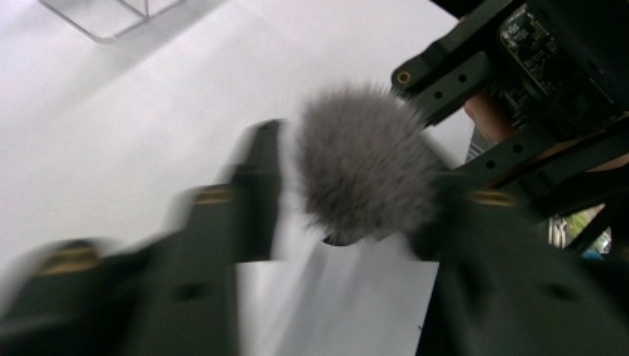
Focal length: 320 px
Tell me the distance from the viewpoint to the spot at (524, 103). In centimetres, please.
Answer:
12.8
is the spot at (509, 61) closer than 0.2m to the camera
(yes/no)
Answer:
Yes
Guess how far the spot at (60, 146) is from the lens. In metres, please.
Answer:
0.187
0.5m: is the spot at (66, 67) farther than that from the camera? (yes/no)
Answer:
No
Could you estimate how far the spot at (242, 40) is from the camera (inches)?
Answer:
11.0
